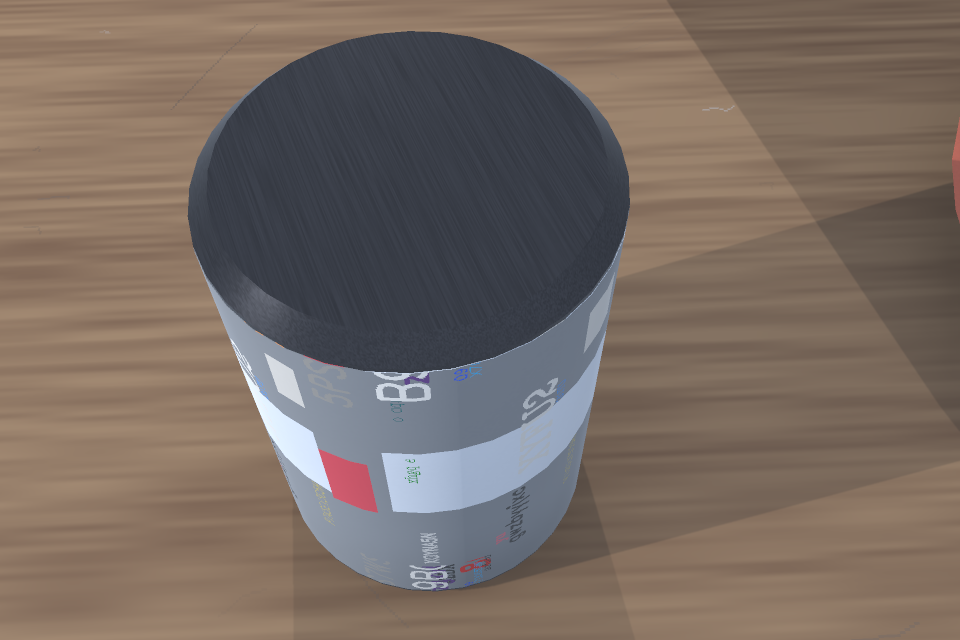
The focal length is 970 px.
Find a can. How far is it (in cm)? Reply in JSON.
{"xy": [417, 292], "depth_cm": 14.6}
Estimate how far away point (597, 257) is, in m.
0.152
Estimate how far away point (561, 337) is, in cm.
15.3
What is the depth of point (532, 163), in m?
0.160
